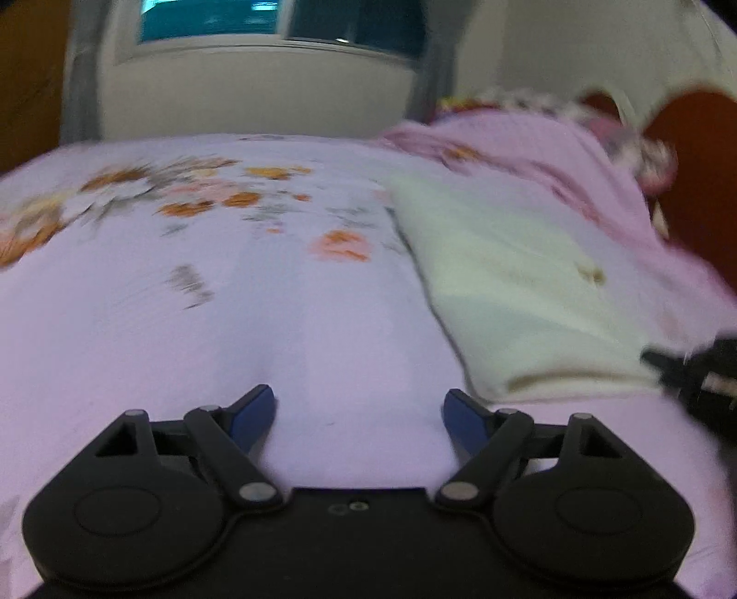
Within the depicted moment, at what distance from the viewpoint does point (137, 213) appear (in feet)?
0.941

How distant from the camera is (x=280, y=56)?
131.1cm

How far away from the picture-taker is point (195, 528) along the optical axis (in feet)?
0.149

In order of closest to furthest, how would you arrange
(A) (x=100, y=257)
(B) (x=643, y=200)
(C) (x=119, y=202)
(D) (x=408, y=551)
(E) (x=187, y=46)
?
(D) (x=408, y=551) < (A) (x=100, y=257) < (C) (x=119, y=202) < (B) (x=643, y=200) < (E) (x=187, y=46)

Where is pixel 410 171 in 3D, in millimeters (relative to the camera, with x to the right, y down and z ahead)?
(91, -257, 586)

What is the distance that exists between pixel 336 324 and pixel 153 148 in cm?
76.3

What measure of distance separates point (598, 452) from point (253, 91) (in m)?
1.820

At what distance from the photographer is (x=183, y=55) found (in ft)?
3.812

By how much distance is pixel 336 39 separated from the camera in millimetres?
1352

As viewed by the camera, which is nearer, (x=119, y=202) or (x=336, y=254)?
(x=336, y=254)

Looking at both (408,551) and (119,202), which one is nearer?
(408,551)

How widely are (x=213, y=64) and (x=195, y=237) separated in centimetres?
162.9

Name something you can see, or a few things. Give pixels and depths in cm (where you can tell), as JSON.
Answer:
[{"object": "floral bed sheet", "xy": [231, 286], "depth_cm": 19.9}, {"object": "red headboard", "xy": [700, 175]}, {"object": "small cream-coloured garment", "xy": [516, 286]}, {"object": "pink blanket", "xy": [530, 148], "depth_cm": 62.8}]

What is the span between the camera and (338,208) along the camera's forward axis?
1.157 ft

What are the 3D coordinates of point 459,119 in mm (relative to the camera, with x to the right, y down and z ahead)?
(264, -511, 783)

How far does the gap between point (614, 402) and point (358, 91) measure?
1.788m

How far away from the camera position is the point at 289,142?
0.740 metres

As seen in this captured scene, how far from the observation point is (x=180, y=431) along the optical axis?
0.087 metres
